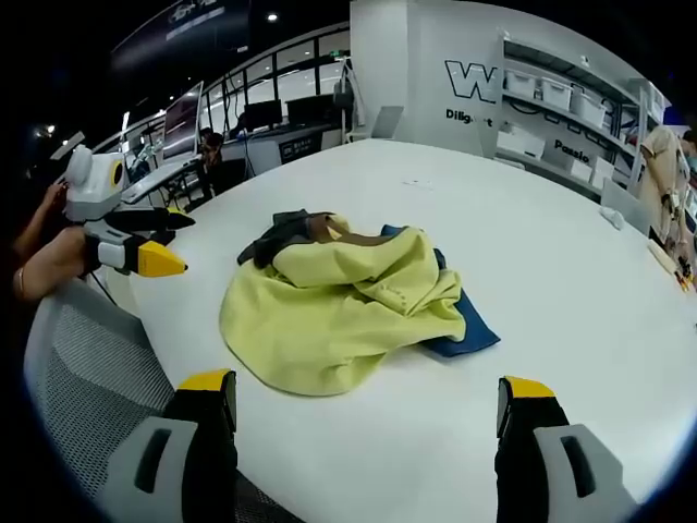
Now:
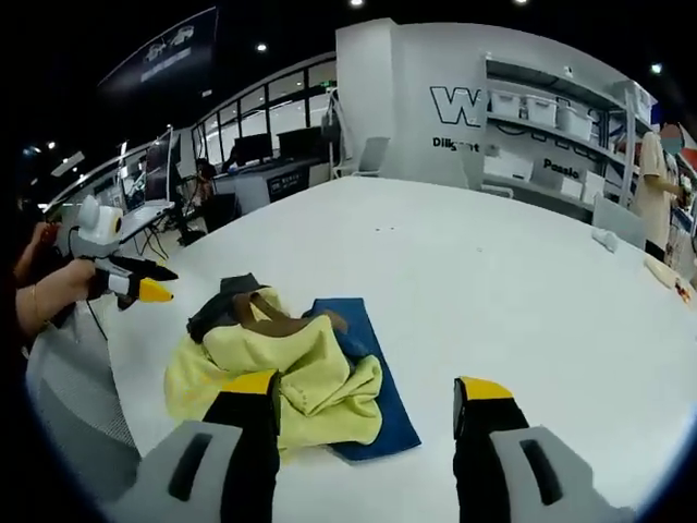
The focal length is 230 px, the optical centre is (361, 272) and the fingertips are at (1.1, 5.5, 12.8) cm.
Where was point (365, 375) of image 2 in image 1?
[448, 281]
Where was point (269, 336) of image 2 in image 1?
[361, 245]
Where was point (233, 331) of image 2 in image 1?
[315, 246]
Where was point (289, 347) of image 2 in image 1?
[385, 252]
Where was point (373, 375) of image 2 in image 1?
[454, 281]
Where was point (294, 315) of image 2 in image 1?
[370, 235]
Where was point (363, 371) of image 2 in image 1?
[446, 277]
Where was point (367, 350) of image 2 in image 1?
[444, 264]
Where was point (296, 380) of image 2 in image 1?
[392, 284]
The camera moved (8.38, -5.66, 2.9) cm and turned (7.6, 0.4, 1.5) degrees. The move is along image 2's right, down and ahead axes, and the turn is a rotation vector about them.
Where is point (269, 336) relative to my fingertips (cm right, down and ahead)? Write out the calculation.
In image 1: (361, 245)
Lens distortion: too large to triangulate
Depth ≈ 20.0 cm
Right of the camera ≈ -8.8 cm
Down from the camera ≈ 6.1 cm
From the fingertips = (right, down, depth) - fingertips = (-8.8, 6.1, 20.0) - (1.1, 5.5, 12.8) = (-9.9, 0.6, 7.2) cm
If I closed now, would that point be between the fingertips? no
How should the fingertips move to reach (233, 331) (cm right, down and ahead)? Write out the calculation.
In image 1: (315, 246)
Lens distortion: too large to triangulate
Depth ≈ 20.6 cm
Right of the camera ≈ -13.3 cm
Down from the camera ≈ 6.2 cm
From the fingertips = (right, down, depth) - fingertips = (-13.3, 6.2, 20.6) - (1.1, 5.5, 12.8) = (-14.4, 0.7, 7.8) cm
If I closed now, would that point be between the fingertips? no
